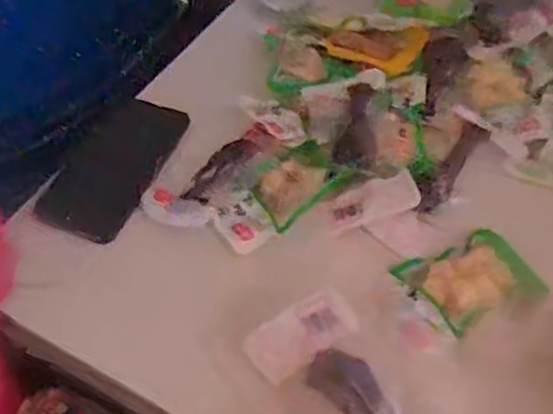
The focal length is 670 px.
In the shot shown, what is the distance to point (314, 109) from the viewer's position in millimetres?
626

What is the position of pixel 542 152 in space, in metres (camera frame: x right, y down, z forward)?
(0.231, -0.048, 0.622)

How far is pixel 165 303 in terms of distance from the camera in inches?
19.71

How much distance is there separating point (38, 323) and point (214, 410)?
0.500 ft

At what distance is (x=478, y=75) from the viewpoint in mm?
674

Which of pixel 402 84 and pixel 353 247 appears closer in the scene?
pixel 353 247

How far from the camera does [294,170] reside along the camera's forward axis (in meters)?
0.58

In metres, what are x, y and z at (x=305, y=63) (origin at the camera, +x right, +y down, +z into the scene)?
(0.029, -0.146, 0.698)

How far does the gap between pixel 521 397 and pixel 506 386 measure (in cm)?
1.1

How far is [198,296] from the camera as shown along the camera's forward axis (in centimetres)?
50.3

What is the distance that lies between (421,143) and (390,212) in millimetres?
83

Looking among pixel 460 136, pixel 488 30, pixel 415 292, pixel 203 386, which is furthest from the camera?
pixel 488 30

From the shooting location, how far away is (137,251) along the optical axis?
0.53 meters

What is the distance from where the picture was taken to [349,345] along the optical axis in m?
0.47

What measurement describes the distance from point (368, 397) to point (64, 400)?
0.22 metres

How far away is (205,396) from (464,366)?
18.0 cm

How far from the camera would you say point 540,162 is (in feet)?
2.02

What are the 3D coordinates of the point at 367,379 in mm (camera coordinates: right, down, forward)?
(58, 113, 445)

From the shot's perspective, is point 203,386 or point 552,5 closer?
point 203,386

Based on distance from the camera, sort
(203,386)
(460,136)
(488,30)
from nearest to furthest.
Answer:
(203,386) → (460,136) → (488,30)

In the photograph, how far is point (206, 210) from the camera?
0.55 meters

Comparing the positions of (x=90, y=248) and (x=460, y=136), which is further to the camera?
(x=460, y=136)

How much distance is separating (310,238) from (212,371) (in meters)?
0.14
